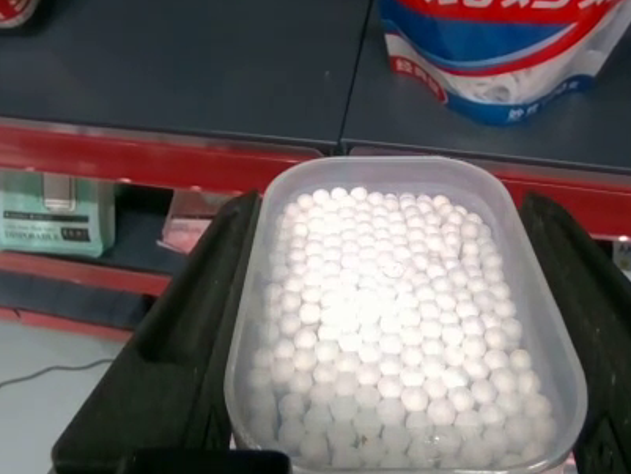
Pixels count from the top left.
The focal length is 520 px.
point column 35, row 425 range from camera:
126 cm
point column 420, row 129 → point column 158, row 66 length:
19 cm
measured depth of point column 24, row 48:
39 cm
